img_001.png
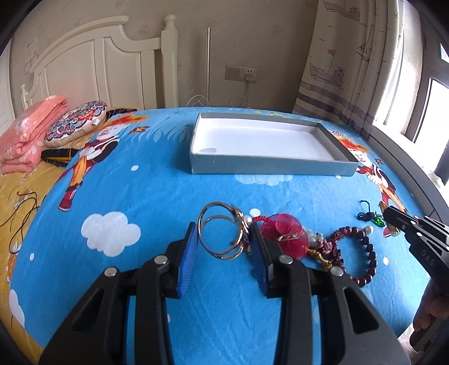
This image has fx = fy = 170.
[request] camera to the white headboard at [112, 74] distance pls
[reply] 69.0 cm
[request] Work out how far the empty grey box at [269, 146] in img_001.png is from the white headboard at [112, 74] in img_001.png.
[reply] 100.0 cm
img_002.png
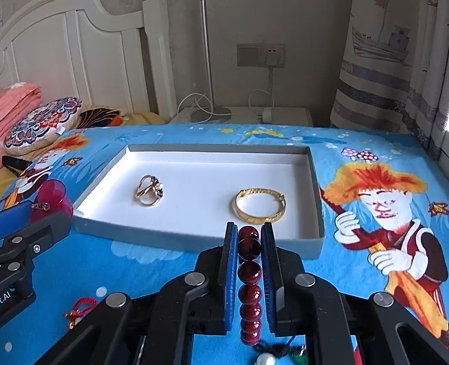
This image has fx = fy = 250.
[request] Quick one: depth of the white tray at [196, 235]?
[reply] 23.4 cm
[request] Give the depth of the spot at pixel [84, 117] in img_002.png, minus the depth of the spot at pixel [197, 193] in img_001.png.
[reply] 70.4 cm
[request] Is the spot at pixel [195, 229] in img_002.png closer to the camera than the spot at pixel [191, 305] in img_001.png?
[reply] no
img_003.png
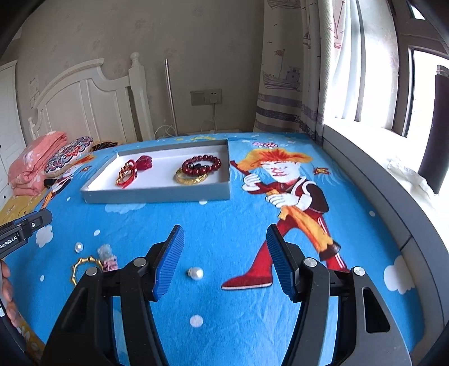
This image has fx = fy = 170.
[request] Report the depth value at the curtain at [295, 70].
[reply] 50.9 cm
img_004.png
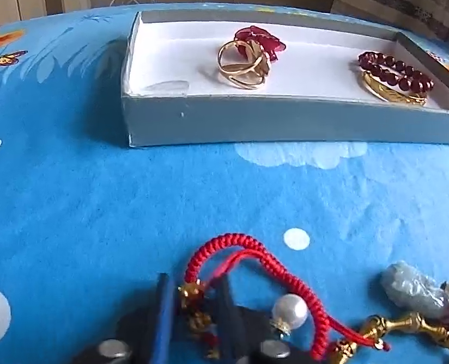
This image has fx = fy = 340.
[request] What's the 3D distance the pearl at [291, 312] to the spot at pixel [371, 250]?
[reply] 6.1 cm
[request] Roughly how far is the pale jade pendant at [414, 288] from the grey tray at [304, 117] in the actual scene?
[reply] 11.0 cm
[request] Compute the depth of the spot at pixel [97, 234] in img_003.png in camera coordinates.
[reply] 21.0 cm
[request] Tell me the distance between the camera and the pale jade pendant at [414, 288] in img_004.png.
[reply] 12.2 cm
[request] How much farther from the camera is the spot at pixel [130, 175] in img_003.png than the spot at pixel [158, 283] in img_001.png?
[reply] 26.9 cm
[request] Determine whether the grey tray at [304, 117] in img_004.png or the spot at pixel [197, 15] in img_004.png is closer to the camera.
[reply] the grey tray at [304, 117] in img_004.png
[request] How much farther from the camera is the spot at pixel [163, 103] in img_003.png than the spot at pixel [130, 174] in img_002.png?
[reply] 51.8 cm
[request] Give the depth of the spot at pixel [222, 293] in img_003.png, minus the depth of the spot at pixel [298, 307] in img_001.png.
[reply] 10.4 cm
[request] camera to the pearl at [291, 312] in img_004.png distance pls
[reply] 11.6 cm
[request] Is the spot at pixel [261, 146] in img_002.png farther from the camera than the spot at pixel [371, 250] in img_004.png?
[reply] yes
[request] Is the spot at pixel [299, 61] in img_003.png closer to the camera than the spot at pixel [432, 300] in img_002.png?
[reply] no
